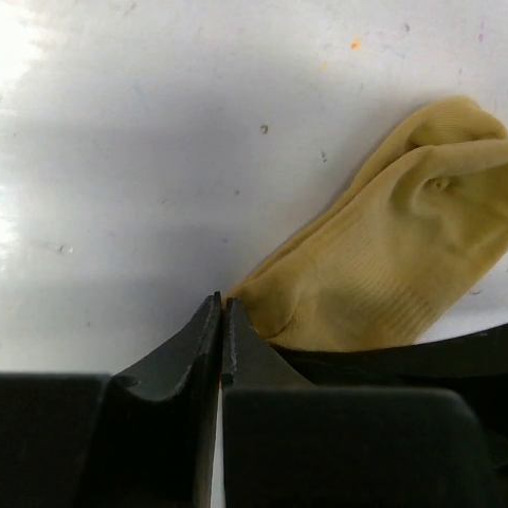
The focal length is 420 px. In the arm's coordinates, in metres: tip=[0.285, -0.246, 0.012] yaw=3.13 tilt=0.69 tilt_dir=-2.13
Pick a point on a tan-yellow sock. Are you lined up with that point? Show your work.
Tan-yellow sock: at (377, 269)
Spot straight below the gripper: (219, 300)
Offset right in the image ≈ 0.065 m
Offset up in the image ≈ 0.007 m
Image right, in the arm's axes = (cos(yaw), sin(yaw)) = (cos(3.13), sin(3.13)) = (-1.000, 0.012)
Image up, in the arm's axes = (-sin(yaw), cos(yaw)) = (-0.012, -1.000)
Move = offset right × image right + offset up × image up = 0.065 × (-1.000, 0.012) + 0.007 × (-0.012, -1.000) = (-0.065, -0.006) m
Target = tip + move = (0.285, -0.246) + (-0.065, -0.006) = (0.220, -0.252) m
Distance to move = √((-0.065)² + (-0.006)²) = 0.065 m
Lined up (within 0.02 m)? 0.065 ≥ 0.02, so no
